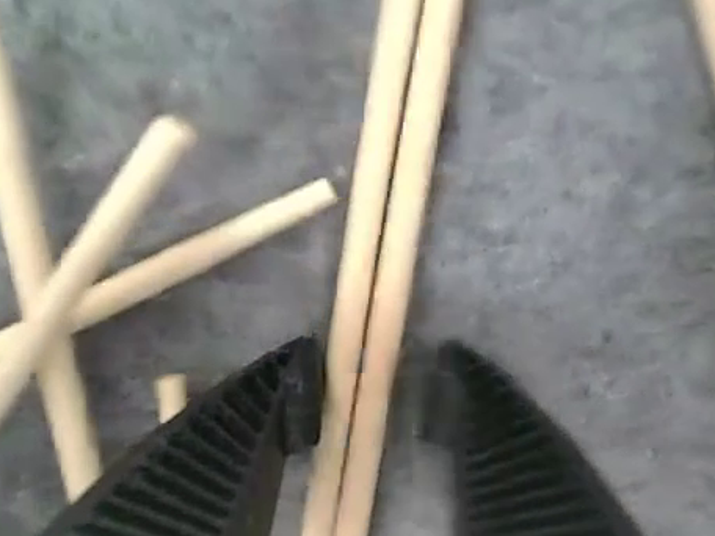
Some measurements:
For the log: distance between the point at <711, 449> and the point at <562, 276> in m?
0.043
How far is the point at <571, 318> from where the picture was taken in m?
0.135
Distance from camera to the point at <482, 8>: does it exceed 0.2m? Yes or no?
No.
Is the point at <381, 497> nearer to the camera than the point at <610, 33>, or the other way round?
point at <610, 33>
